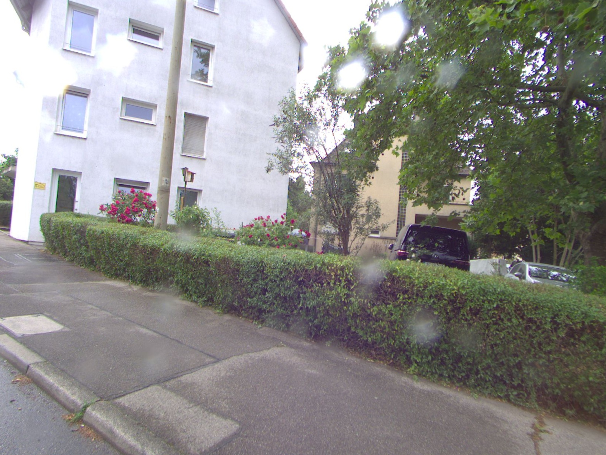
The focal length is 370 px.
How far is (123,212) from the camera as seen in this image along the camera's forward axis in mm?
9695

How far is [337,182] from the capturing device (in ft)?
22.7

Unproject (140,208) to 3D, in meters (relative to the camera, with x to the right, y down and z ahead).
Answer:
(-4.20, -0.47, 9.63)

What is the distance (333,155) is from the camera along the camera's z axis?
26.1ft

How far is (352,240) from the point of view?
23.8ft

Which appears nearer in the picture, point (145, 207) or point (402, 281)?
point (402, 281)

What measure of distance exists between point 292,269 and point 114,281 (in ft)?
15.2

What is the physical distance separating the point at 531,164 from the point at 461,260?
3.18 meters

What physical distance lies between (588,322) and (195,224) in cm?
746

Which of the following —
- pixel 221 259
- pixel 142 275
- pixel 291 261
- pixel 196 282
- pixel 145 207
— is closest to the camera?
pixel 291 261

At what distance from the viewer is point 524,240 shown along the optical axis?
2233 cm

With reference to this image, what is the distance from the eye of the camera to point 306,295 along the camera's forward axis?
5021mm

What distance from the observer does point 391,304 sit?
4017 millimetres

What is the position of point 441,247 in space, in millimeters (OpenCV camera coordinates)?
(3461, 484, 9375)

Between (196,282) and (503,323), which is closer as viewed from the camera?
(503,323)

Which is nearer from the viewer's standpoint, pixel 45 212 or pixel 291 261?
pixel 291 261

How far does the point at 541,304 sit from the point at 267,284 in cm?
318

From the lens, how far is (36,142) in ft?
40.2

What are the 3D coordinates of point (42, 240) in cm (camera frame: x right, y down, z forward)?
(-852, 41, 1214)

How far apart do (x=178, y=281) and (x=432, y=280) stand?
14.2 ft

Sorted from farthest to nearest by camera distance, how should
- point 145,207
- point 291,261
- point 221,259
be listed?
1. point 145,207
2. point 221,259
3. point 291,261

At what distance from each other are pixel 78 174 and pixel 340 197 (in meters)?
10.2

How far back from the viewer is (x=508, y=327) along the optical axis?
3.39 meters
